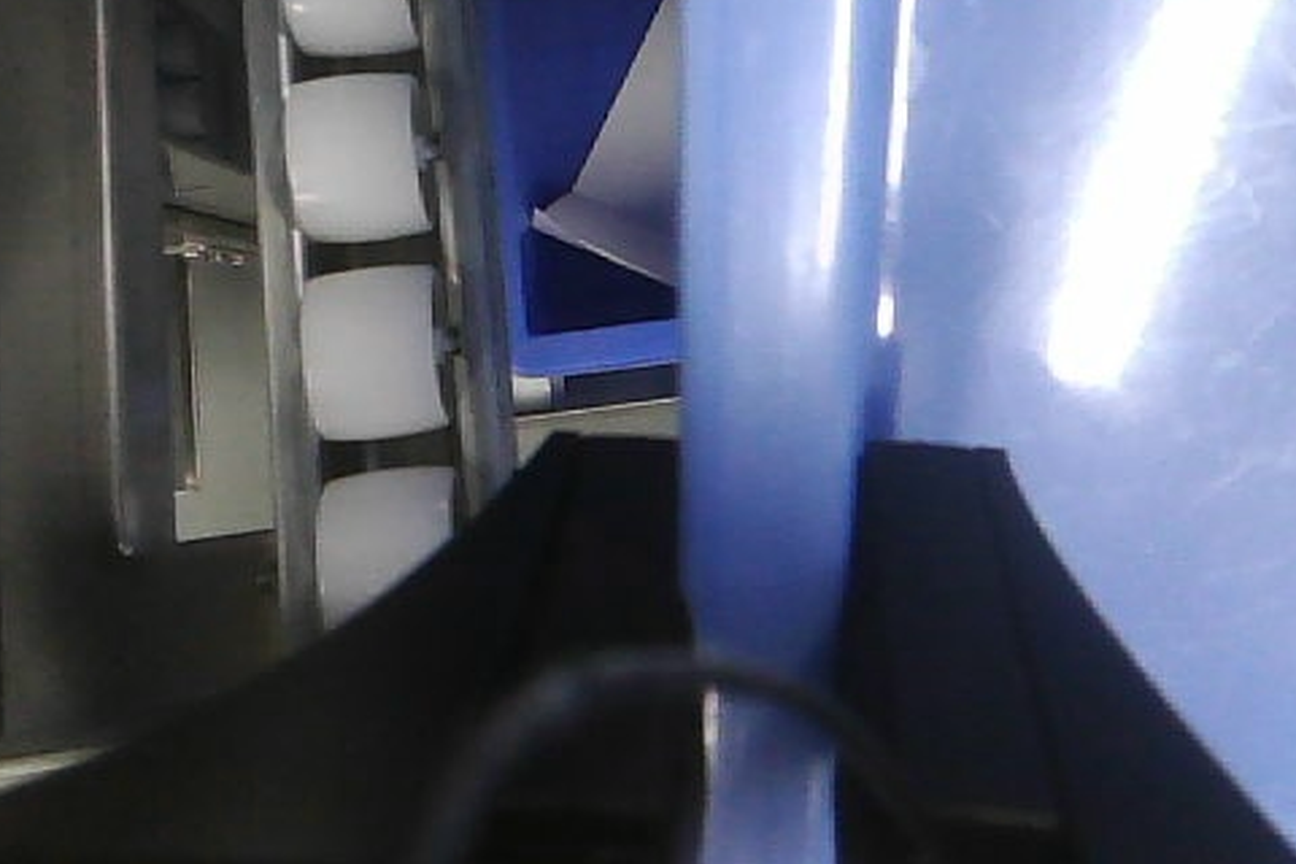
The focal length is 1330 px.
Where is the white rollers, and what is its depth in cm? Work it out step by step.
Location: (352, 155)
Edge pixels: (348, 77), (364, 241)
Size in pixels = sqrt((364 - 348)^2 + (241 - 77)^2) = 165 px
Real size: about 3.2 cm
Distance = focal length * real size / size in pixels = 1330 * 3.2 / 165 = 25.8 cm
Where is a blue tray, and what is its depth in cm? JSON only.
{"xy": [1264, 336], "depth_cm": 15.1}
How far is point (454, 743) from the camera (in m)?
0.068
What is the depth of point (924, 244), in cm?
14.0
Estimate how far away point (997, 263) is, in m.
0.143
